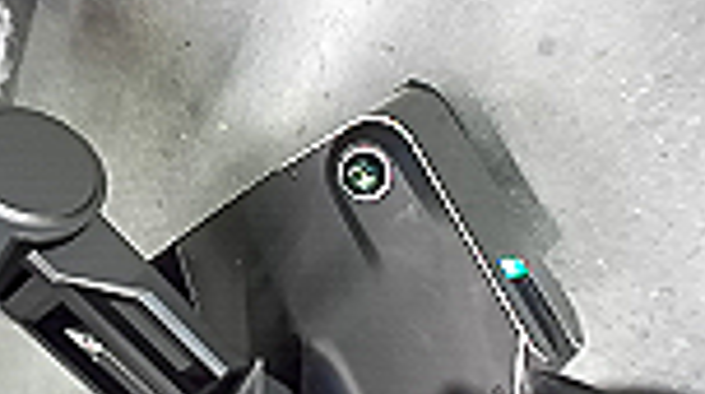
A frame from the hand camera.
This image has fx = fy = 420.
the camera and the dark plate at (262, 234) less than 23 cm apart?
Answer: nope
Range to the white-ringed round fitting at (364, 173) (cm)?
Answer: It's 39.5 cm away.
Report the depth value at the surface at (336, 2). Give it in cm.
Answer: Looks like 66.2 cm.
